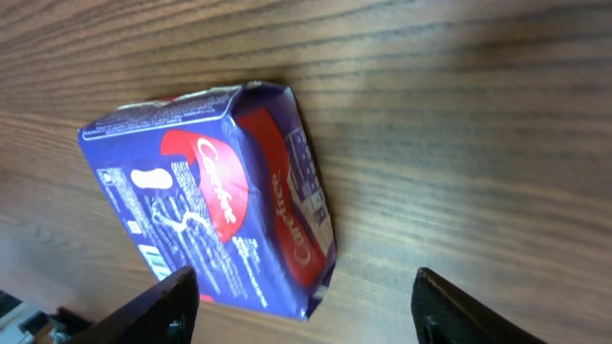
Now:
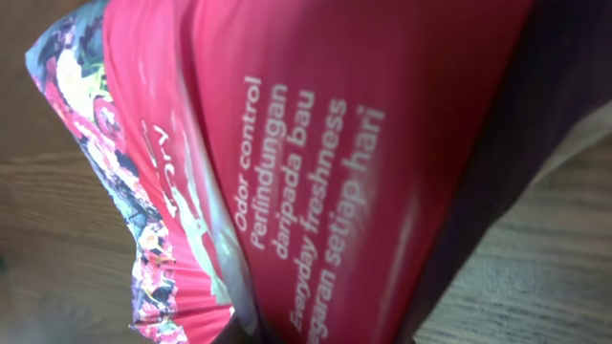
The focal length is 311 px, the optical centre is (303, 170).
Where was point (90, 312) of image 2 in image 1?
[71, 240]
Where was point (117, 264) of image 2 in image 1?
[100, 207]
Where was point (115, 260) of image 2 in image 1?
[98, 204]
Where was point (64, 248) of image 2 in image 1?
[47, 189]
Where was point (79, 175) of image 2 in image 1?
[66, 138]
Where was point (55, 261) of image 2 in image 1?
[37, 197]
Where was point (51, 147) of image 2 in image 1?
[37, 110]
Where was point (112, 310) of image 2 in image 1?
[92, 240]
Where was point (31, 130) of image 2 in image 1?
[14, 92]
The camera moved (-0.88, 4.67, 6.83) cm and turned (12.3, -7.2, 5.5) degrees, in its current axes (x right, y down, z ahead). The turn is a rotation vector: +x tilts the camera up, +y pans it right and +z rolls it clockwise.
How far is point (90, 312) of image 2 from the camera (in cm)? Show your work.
Match in image 1: (71, 240)
Lens distortion: small
Corrected for the turn = (71, 240) rotated by (-12.3, 7.2, -5.5) degrees = (122, 327)
Shift in x = 122 - 90 = 32 px
Pixels from centre = 122 - 303 = -181 px
Depth = (focal length * move right - pixels from centre * move ahead) / shift = (311 * (-0.88) - (-181) * 6.83) / 32 = (-273.68 - (-1236.23)) / 32 = 962.55 / 32 = 30.1 cm
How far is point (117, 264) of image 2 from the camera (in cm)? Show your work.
Match in image 1: (100, 207)
Lens distortion: small
Corrected for the turn = (100, 207) rotated by (-12.3, 7.2, -5.5) degrees = (150, 290)
Shift in x = 150 - 117 = 33 px
Pixels from centre = 150 - 303 = -153 px
Depth = (focal length * move right - pixels from centre * move ahead) / shift = (311 * (-0.88) - (-153) * 6.83) / 33 = (-273.68 - (-1044.99)) / 33 = 771.31 / 33 = 23.4 cm
